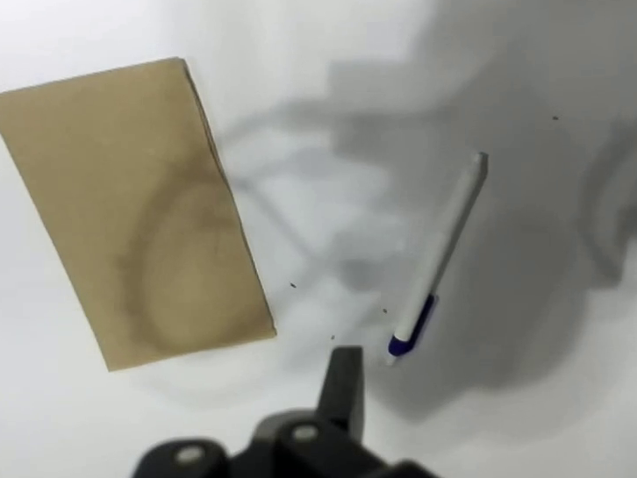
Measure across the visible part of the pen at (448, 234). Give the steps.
Physical size ~ 13.8 cm
Edge pixels: (392, 361), (485, 152)
Apparent size = sqrt((485 - 392)**2 + (361 - 152)**2) = 229 px
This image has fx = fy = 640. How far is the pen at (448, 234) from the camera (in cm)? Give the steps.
Distance = focal length * physical size / apparent size = 640 * 13.8 / 229 = 38.6 cm
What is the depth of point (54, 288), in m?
0.371
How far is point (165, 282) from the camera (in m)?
0.374
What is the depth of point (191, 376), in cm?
40.3
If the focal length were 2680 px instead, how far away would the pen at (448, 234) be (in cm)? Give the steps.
Distance = focal length * physical size / apparent size = 2680 * 13.8 / 229 = 161.5 cm
